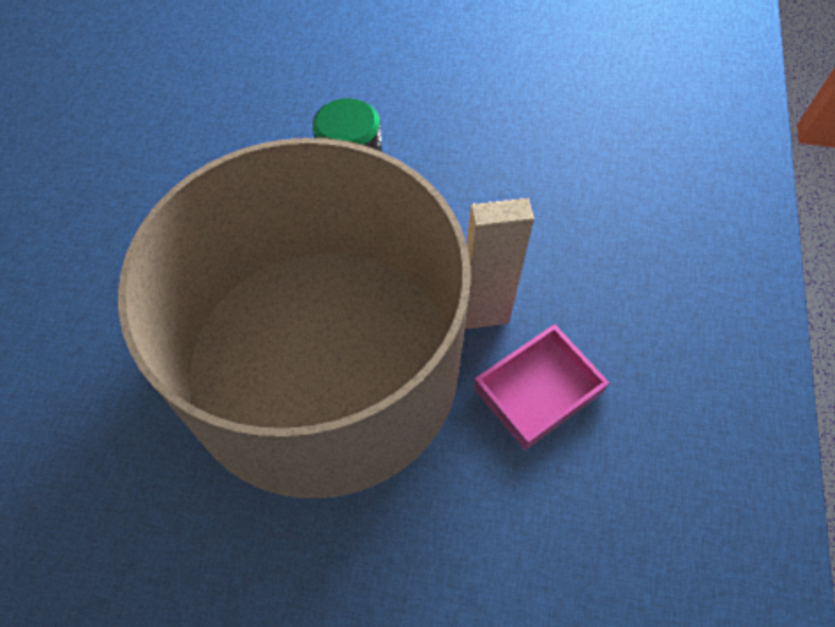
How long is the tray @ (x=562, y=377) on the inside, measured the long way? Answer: 0.078 m.
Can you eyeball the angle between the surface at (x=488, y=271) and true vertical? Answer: 0 degrees.
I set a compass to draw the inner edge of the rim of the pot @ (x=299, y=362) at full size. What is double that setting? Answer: 0.223 m.
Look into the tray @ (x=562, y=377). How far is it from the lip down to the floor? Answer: 0.016 m.
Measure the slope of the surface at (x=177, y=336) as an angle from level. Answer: 90 degrees.
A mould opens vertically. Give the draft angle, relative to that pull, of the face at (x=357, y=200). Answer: 0 degrees.
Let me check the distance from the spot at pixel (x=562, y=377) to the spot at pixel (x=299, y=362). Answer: 0.221 m.
